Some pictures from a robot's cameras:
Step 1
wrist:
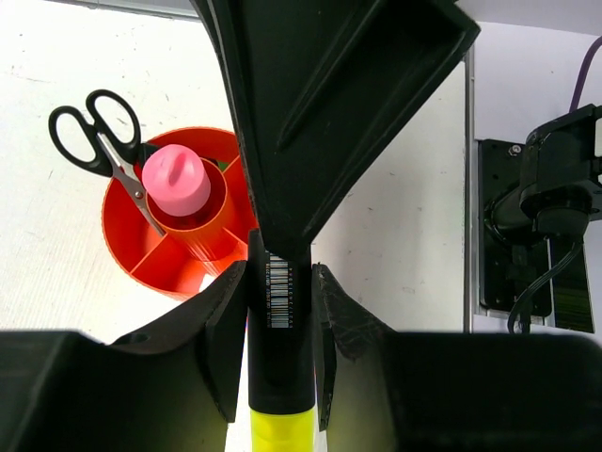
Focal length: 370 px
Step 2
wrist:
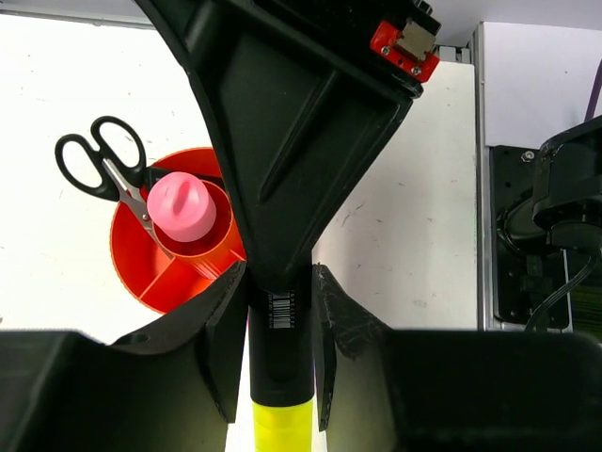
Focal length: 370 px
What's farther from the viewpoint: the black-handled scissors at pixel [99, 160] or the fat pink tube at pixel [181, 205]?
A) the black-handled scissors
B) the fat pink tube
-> A) the black-handled scissors
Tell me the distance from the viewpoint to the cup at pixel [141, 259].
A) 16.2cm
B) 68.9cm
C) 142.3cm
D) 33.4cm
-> D) 33.4cm
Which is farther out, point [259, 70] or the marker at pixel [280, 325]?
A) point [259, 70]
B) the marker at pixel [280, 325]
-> B) the marker at pixel [280, 325]
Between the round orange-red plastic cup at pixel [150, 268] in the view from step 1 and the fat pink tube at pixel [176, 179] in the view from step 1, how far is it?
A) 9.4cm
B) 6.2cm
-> A) 9.4cm
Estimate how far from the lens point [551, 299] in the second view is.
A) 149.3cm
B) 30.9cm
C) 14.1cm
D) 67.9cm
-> B) 30.9cm
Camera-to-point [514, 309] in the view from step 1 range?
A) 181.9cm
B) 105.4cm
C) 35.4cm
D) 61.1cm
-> C) 35.4cm
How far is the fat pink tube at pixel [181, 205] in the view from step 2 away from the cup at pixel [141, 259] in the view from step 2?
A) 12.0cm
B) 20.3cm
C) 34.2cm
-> A) 12.0cm
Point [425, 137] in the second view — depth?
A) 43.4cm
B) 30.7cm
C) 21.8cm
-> A) 43.4cm
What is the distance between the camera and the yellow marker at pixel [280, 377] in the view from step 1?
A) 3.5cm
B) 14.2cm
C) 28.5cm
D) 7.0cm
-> B) 14.2cm
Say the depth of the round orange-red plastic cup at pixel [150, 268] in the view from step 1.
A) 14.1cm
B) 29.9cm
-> B) 29.9cm
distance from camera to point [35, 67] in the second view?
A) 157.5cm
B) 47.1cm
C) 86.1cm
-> B) 47.1cm
